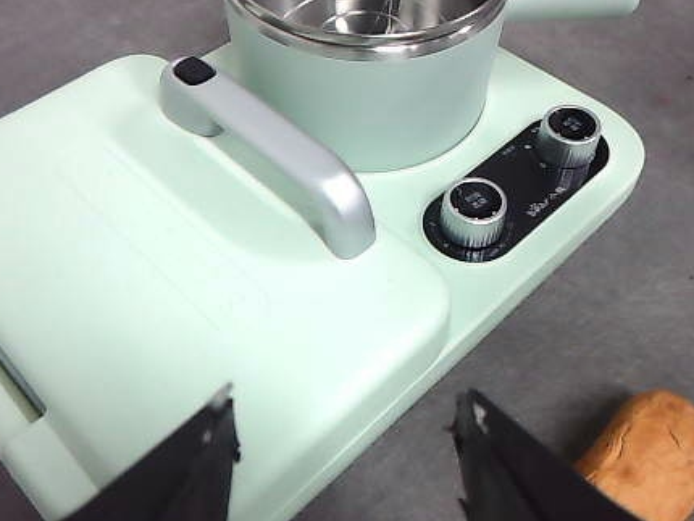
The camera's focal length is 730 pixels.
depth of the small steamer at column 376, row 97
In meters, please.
0.371 meters.

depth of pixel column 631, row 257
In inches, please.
17.7 inches.

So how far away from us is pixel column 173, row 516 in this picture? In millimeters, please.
90 millimeters.

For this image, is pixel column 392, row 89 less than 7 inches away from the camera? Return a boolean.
False

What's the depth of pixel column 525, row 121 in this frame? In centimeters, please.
44.0 centimeters.

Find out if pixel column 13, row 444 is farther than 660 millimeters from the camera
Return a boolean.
False

